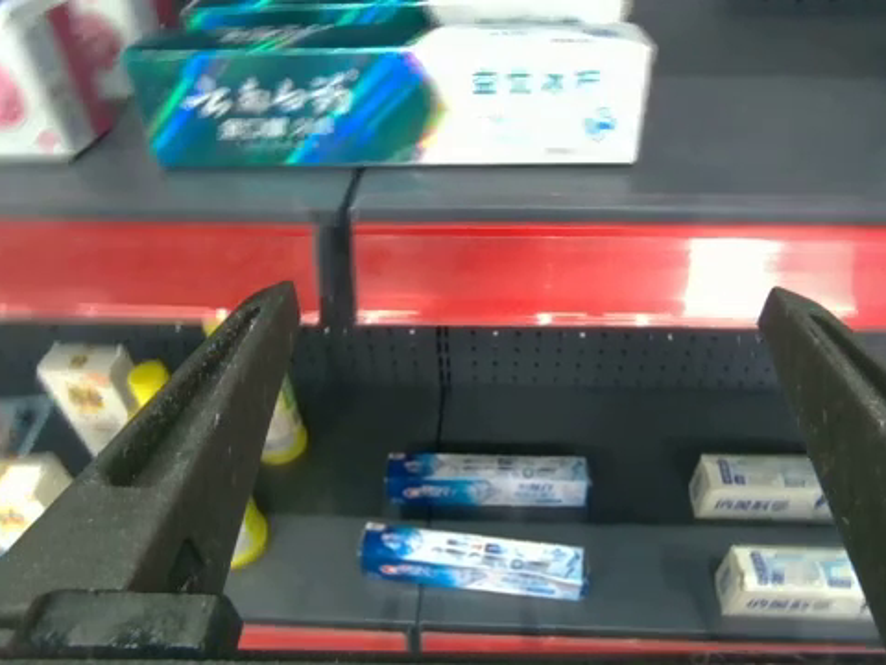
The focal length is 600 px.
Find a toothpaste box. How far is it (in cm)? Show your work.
Pixel: (431, 556)
Endpoints: (360, 549), (584, 576)
Span in pixels = √((584 - 360)² + (576 - 549)²) = 226 px
Physical span ≈ 19.9 cm
Depth = focal length · physical span / span in pixels = 600 · 19.9 / 226 = 52.8 cm
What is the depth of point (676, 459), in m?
0.657
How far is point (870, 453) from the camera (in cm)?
9.1
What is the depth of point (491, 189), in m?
0.250
